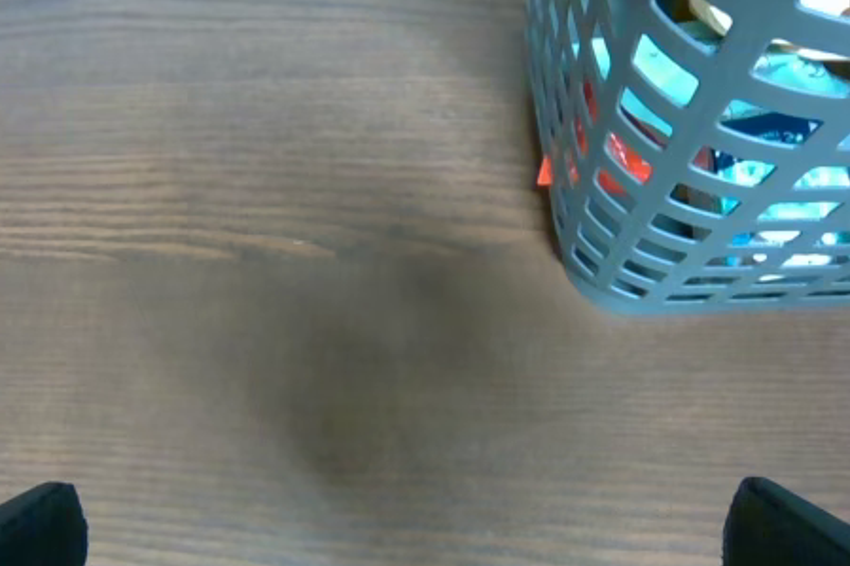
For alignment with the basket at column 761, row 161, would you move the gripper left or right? Pretty sure it's right.
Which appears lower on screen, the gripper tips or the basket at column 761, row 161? The gripper tips are lower in the image.
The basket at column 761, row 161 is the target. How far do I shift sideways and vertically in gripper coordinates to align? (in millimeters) Move 117 millimeters to the right and 30 millimeters up.
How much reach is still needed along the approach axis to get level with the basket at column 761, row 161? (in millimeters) Around 113 millimeters to go.
